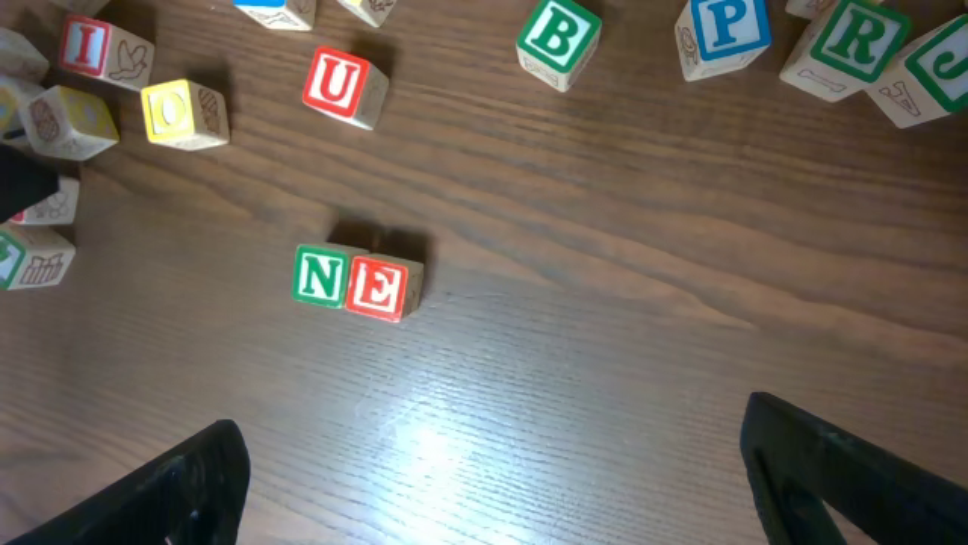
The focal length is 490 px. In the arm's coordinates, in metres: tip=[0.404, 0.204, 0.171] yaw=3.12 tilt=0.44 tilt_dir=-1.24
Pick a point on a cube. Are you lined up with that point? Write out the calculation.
Cube: pixel (186, 114)
Going straight down, the gripper lands at: (534, 328)
Gap right in the image ≈ -0.185 m
Gap up in the image ≈ 0.115 m
Image right, in the arm's axes = (cos(yaw), sin(yaw)) = (cos(3.12), sin(3.12)) = (-1.000, 0.022)
Image up, in the arm's axes = (-sin(yaw), cos(yaw)) = (-0.022, -1.000)
Move = gap right · image right + gap up · image up = -0.185 · (-1.000, 0.022) + 0.115 · (-0.022, -1.000) = (0.182, -0.119) m
New position = tip + move = (0.404, 0.204) + (0.182, -0.119) = (0.586, 0.085) m
Length of the move = √(0.182² + (-0.119)²) = 0.217 m
Lined up (within 0.02 m)? 0.217 ≥ 0.02, so no
